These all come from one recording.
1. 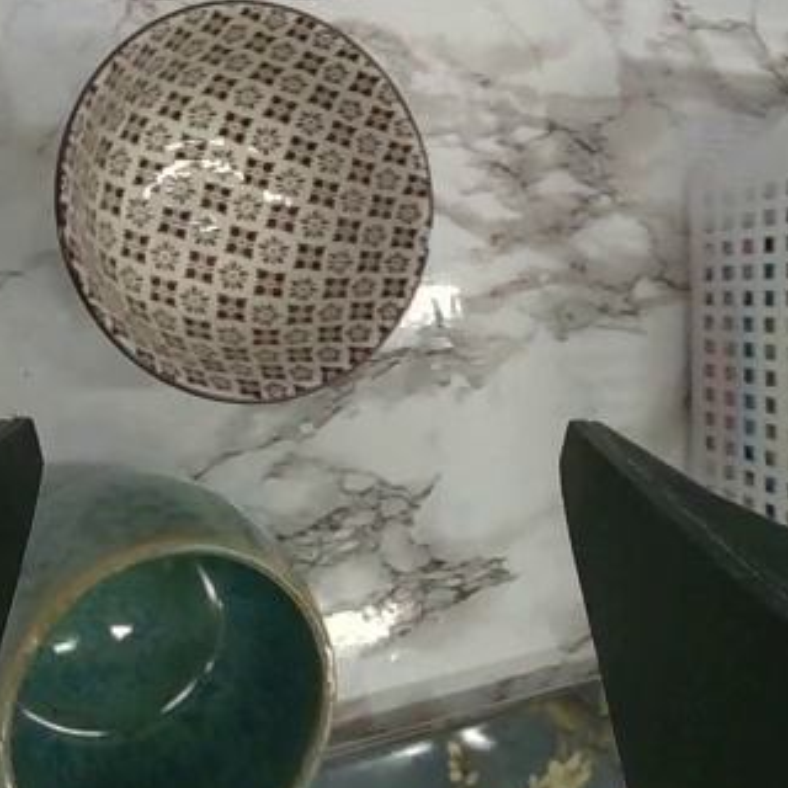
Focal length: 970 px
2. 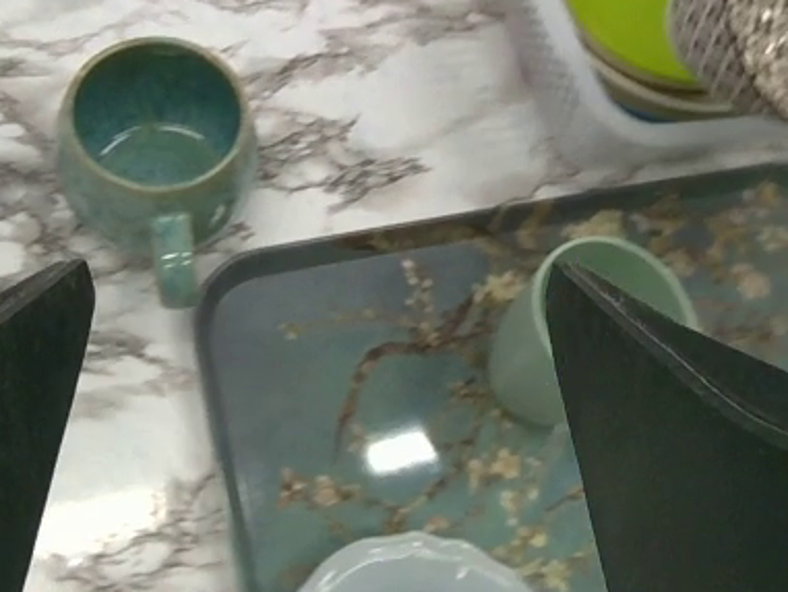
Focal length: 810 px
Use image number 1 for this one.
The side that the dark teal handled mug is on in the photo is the left.
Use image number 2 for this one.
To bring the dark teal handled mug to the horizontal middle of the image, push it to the right.
